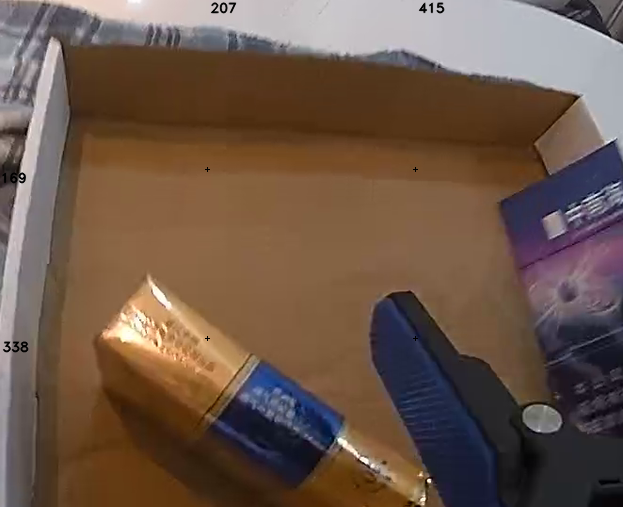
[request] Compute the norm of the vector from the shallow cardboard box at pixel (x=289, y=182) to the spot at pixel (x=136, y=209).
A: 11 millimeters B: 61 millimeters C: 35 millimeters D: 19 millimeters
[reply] B
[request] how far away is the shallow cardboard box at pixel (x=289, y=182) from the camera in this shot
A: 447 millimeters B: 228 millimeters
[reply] B
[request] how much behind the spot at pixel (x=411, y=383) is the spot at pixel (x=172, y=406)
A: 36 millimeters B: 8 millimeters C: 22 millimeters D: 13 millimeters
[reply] A
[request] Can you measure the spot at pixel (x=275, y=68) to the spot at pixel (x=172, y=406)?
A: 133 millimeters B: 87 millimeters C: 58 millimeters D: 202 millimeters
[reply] A
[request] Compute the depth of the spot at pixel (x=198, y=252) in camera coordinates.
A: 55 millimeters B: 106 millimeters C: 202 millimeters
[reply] C
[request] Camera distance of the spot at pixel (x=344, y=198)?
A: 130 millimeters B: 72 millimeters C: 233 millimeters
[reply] C
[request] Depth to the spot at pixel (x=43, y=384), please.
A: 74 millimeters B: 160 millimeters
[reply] B
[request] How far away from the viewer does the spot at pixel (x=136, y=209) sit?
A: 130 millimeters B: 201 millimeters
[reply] B
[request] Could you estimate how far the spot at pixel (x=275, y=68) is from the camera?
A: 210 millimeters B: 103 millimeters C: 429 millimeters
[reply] A
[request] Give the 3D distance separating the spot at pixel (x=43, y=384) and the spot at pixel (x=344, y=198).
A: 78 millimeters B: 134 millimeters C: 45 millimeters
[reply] B
